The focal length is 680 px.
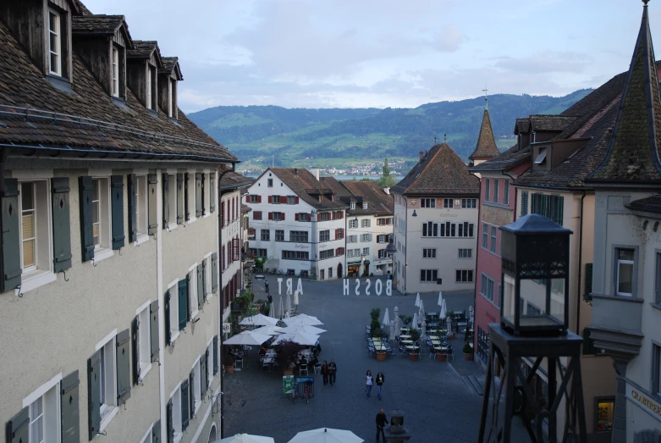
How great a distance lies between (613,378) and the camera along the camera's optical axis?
21.5 metres

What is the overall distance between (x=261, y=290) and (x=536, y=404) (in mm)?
56760

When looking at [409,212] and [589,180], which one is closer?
[589,180]

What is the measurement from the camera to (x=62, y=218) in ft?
27.4

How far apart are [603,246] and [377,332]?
24.0 metres

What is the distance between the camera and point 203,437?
19.1 metres

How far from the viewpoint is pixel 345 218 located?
7906 cm

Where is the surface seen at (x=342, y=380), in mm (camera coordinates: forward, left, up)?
(31016, -538, -7224)

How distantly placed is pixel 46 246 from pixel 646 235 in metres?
12.8

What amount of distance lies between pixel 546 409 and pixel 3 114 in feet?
20.3

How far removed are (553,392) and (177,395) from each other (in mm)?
10804

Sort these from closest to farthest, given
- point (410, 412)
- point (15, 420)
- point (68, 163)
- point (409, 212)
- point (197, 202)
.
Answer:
point (15, 420), point (68, 163), point (197, 202), point (410, 412), point (409, 212)

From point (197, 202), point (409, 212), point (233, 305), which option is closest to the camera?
point (197, 202)

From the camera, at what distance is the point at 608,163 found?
16.2m

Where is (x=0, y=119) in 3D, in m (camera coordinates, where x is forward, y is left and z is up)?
(6.22, 3.01, 0.93)

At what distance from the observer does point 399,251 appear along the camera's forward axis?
216 feet

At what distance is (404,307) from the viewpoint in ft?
174

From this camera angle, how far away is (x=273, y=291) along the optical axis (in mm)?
62344

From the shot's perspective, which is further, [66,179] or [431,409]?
[431,409]

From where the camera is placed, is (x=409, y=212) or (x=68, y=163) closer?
(x=68, y=163)

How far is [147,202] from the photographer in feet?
43.1

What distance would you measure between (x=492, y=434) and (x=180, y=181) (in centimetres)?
1106

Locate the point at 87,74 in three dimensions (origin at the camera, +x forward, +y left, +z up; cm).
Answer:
(1193, 424, 257)
